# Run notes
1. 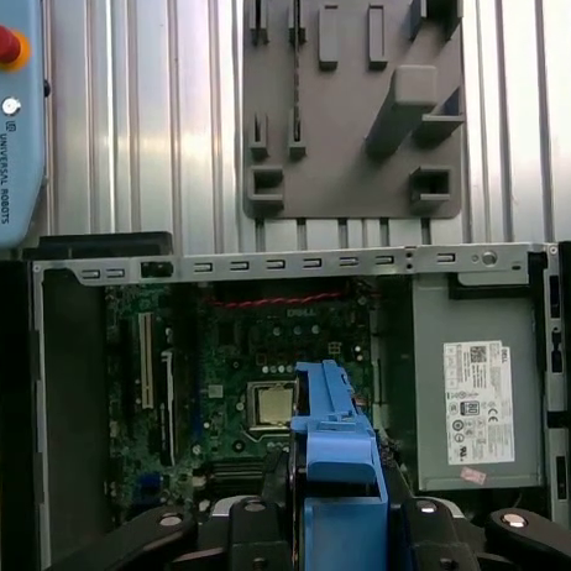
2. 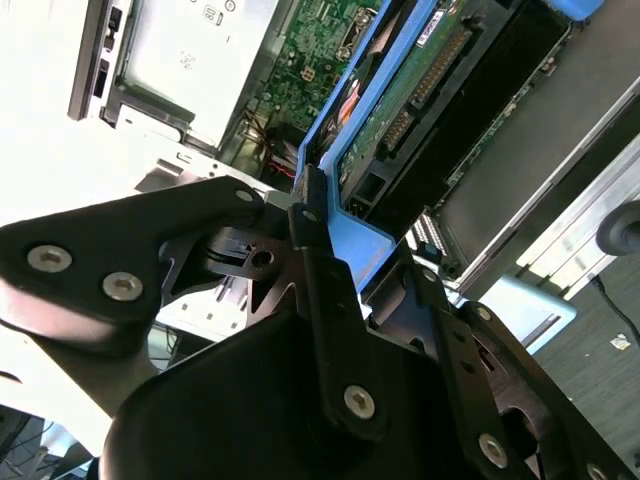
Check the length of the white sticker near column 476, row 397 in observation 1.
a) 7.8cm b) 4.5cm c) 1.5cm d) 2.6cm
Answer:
a)
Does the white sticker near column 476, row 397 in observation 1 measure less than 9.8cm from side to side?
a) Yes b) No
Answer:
a)
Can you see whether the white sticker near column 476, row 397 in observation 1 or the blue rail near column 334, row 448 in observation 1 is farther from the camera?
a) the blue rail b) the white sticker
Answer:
b)
